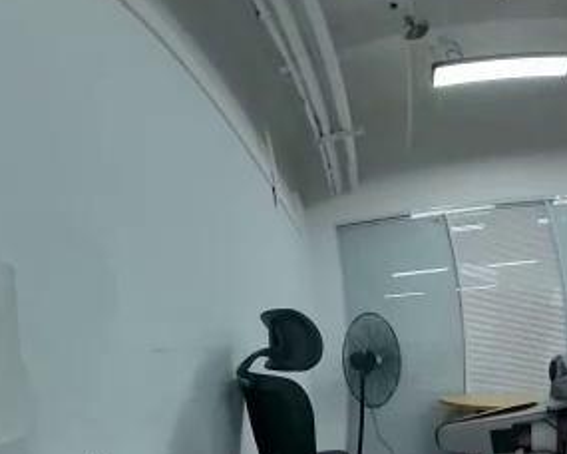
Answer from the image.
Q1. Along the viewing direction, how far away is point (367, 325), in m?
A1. around 2.750 m

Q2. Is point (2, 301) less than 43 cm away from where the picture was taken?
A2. yes

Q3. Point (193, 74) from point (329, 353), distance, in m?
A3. around 2.649 m

